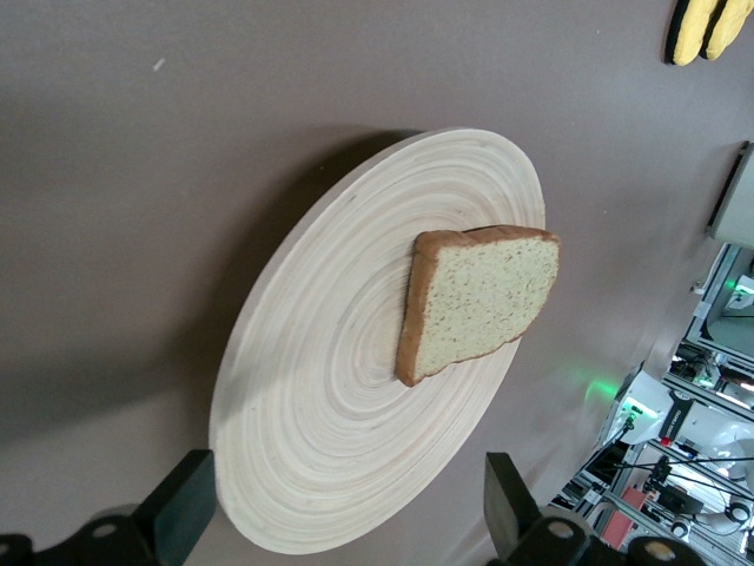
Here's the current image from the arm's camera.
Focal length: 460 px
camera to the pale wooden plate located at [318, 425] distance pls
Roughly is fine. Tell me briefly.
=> About 29 cm.
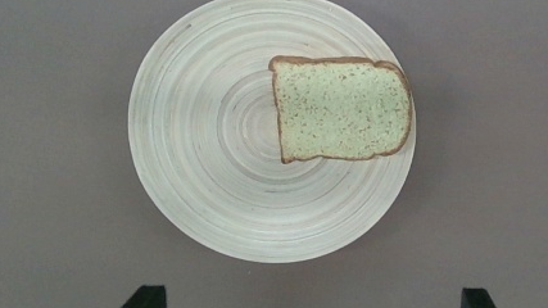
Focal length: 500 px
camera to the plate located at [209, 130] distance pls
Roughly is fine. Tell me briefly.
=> About 54 cm.
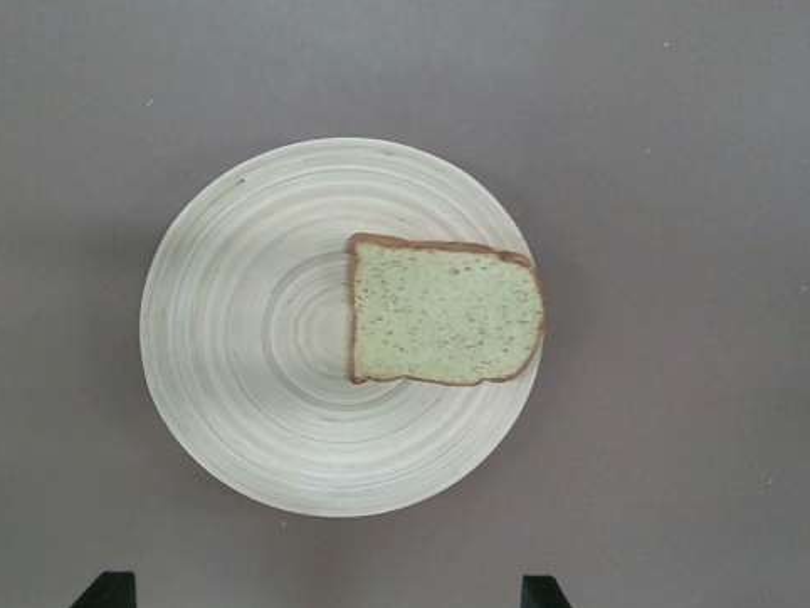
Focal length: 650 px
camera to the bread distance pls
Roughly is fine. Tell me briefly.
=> About 48 cm.
